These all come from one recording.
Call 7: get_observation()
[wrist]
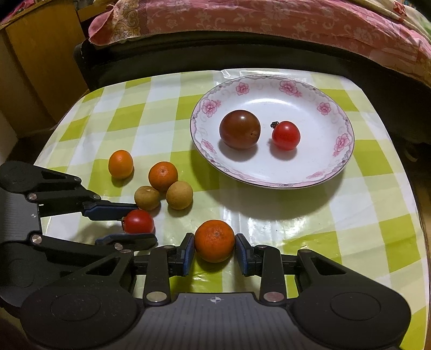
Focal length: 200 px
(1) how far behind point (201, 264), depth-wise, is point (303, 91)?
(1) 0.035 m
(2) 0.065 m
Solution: (2)
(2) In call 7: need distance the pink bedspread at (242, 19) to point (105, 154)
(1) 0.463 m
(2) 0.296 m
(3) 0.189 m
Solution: (2)
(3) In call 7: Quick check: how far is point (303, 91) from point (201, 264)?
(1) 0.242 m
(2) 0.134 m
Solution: (1)
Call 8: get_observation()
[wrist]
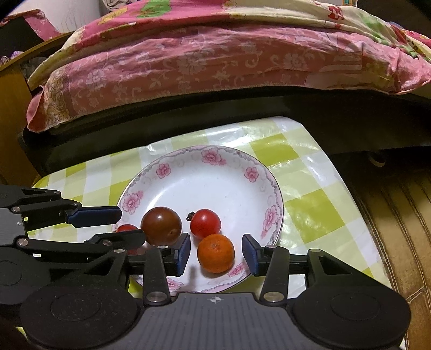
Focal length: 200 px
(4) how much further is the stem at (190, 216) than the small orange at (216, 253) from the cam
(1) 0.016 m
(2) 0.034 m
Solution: (2)
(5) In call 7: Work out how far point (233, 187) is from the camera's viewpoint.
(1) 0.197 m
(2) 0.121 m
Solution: (1)
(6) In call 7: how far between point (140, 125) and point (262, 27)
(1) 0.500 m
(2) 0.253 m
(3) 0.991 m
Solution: (2)
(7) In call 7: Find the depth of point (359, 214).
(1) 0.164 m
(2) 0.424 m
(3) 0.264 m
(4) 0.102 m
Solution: (1)
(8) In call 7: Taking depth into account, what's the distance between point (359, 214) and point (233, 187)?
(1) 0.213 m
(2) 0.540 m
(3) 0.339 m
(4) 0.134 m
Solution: (4)
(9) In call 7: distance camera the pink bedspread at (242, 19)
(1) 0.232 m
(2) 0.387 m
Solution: (1)
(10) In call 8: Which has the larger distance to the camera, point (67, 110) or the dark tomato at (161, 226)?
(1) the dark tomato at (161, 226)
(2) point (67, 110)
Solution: (2)
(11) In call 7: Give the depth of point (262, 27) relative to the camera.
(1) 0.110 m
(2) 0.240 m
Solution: (2)
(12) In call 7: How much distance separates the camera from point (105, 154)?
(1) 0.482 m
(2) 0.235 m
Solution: (2)
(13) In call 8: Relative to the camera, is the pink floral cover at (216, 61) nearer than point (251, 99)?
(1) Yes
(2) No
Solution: (1)
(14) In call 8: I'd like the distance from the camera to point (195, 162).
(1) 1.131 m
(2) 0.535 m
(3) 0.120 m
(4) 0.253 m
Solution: (4)
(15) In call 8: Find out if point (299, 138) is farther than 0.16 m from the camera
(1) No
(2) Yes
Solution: (2)
